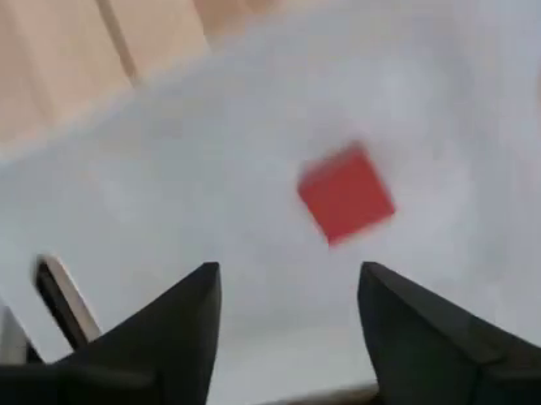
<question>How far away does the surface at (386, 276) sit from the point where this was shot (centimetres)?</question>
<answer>9.6 cm</answer>
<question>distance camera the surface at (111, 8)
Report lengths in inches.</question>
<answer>7.7 in</answer>
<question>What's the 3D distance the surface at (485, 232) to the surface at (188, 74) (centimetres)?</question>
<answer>15.9 cm</answer>
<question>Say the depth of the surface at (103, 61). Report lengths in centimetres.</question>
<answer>20.4 cm</answer>
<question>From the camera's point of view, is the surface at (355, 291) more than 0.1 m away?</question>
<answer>yep</answer>
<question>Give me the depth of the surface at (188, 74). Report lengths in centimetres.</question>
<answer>20.1 cm</answer>
